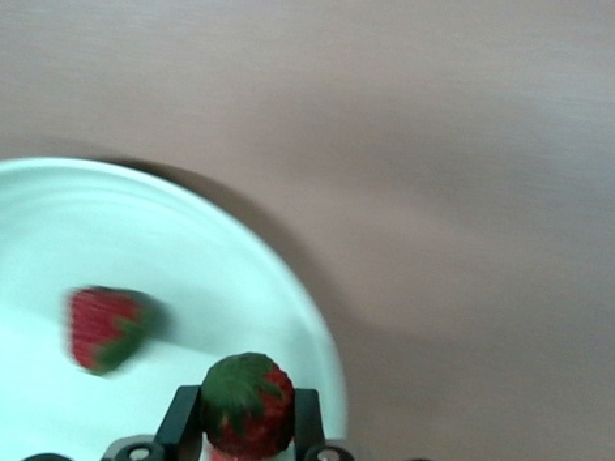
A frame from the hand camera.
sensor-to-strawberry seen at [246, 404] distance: 13.8 cm
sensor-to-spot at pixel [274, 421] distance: 14.0 cm
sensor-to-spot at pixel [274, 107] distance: 18.6 cm
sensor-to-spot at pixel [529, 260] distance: 20.2 cm
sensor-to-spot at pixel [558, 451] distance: 22.7 cm
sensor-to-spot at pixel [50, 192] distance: 18.5 cm
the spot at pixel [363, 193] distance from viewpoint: 19.5 cm
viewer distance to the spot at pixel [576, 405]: 22.0 cm
